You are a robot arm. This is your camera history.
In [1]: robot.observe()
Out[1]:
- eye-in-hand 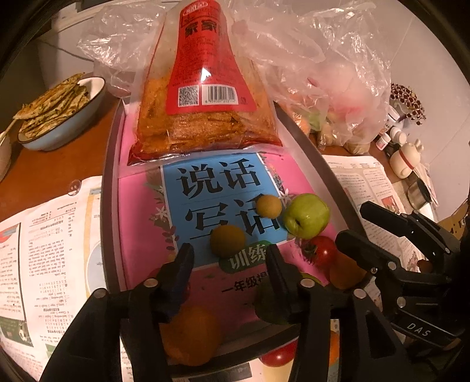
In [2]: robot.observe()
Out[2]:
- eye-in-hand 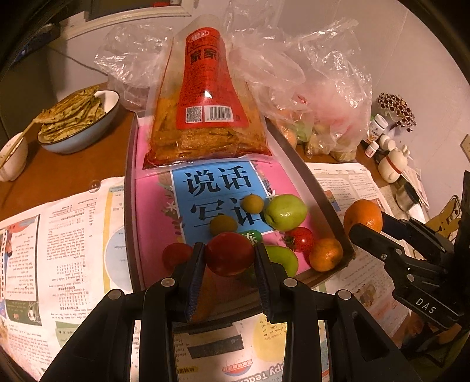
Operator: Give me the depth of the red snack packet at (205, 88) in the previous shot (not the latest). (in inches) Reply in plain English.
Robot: Depth: 5.8 inches.
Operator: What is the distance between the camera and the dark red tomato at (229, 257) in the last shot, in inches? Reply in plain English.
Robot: Roughly 4.1 inches from the viewpoint.
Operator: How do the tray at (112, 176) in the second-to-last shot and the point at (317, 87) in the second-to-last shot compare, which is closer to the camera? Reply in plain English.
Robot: The tray at (112, 176) in the second-to-last shot sits closer.
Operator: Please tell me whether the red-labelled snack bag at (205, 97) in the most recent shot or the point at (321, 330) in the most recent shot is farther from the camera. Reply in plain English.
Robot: It's the red-labelled snack bag at (205, 97) in the most recent shot.
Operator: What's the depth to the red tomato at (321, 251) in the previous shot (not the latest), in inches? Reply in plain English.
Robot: Close to 5.4 inches.
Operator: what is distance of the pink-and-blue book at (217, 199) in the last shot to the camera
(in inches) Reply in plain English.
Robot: That's 8.3 inches.
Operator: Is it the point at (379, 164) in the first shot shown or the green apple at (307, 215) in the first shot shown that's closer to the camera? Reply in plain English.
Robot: The green apple at (307, 215) in the first shot shown is the nearer one.
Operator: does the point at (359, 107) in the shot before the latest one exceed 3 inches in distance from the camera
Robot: yes
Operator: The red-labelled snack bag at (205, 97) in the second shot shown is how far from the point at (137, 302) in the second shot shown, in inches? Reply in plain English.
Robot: Just about 8.4 inches.
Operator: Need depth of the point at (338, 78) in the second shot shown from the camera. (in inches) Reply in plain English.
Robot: 7.8 inches.
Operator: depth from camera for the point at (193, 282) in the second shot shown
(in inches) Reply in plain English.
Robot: 3.2 inches or so.
